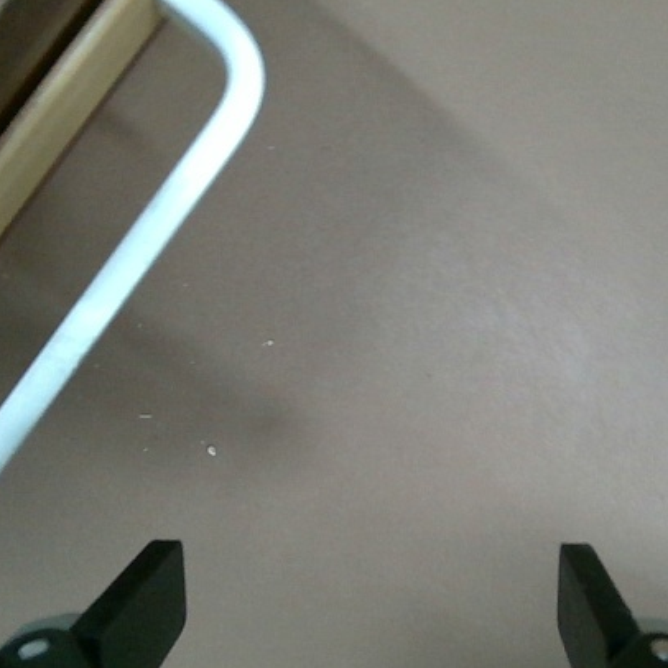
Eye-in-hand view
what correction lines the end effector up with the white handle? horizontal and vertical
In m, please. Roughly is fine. The lateral and vertical move bringing the gripper in line with the white handle is 0.06 meters to the left and 0.16 meters up.
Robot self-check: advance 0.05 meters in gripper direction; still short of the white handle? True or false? false
